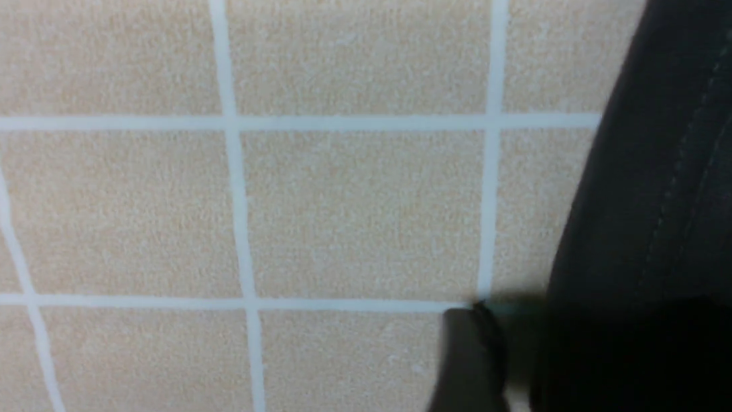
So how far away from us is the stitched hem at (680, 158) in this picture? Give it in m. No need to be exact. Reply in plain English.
In camera coordinates, the stitched hem at (680, 158) has a depth of 0.10m.

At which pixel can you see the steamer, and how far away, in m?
No steamer in view, so I can't say.

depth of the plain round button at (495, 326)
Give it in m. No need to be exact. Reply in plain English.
I can't find the plain round button in this picture.

